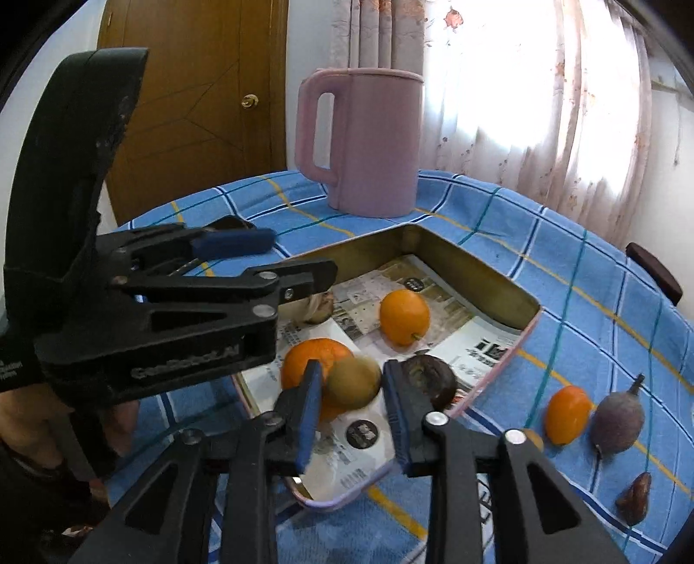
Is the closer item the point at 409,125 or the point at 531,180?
the point at 409,125

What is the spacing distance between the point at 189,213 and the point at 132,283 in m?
0.317

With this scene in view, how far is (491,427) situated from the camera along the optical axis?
13.8cm

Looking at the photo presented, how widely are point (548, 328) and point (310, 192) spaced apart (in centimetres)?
38.6

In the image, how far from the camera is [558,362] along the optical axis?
0.172 meters

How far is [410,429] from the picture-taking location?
74 millimetres

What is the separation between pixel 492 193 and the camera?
340 millimetres

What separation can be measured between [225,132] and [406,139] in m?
0.801

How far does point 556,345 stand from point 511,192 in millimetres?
262

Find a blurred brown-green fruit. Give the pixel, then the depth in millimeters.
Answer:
[354,382], 108 millimeters

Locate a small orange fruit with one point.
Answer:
(566, 414)

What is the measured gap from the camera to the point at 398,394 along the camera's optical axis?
0.091m

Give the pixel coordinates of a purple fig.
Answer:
(618,421)

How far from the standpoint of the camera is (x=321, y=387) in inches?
4.32

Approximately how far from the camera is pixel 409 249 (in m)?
0.262

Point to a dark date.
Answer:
[636, 497]

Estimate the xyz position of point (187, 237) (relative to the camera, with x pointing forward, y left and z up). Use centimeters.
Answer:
(12.6, 9.1, 3.4)

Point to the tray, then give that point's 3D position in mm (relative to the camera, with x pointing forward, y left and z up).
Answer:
(473, 278), at (212, -106, 18)

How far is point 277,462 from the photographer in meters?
0.063

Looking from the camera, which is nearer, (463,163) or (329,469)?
(329,469)

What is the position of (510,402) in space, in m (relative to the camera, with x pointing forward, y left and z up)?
(0.150, -0.112, -0.072)

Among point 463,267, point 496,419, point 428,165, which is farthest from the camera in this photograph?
point 428,165
